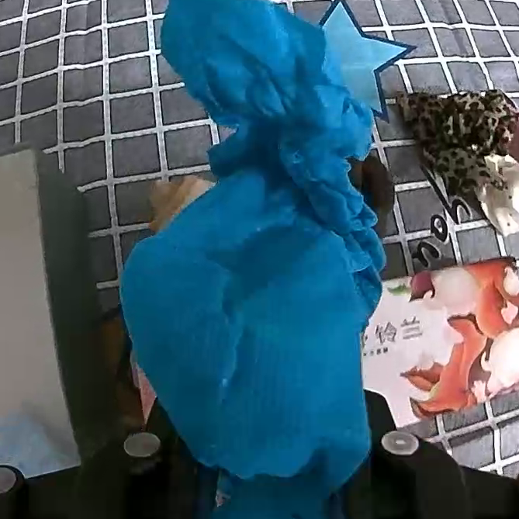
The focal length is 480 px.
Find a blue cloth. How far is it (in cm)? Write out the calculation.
Pixel: (250, 301)
Edges: (121, 294), (371, 314)
Size in pixels = sqrt((371 - 121)**2 + (314 - 294)**2) = 251 px
True size ~ 4.4 cm
Depth = focal length * true size / size in pixels = 480 * 4.4 / 251 = 8.4 cm
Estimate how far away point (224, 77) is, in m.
0.082
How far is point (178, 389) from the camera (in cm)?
7.3
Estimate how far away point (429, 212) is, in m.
0.362
